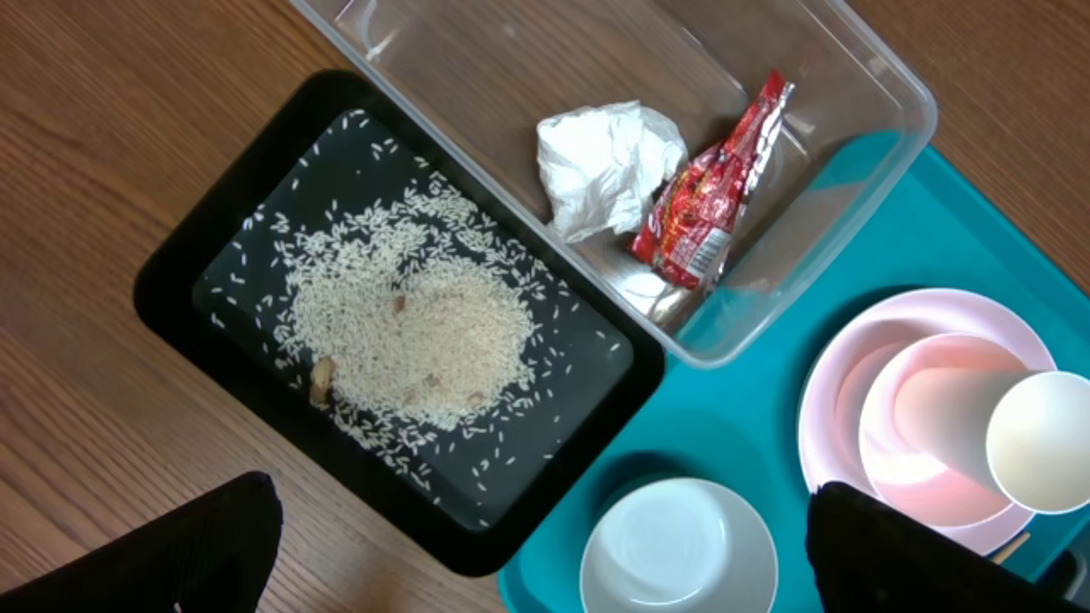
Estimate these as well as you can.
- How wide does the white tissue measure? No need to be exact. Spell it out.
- Three inches
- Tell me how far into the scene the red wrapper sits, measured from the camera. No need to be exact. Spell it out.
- Thirteen inches
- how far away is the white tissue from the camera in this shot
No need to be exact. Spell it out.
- Twelve inches
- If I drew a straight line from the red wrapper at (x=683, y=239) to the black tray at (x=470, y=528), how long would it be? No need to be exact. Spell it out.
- Nine inches
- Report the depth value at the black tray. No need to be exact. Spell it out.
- Fourteen inches
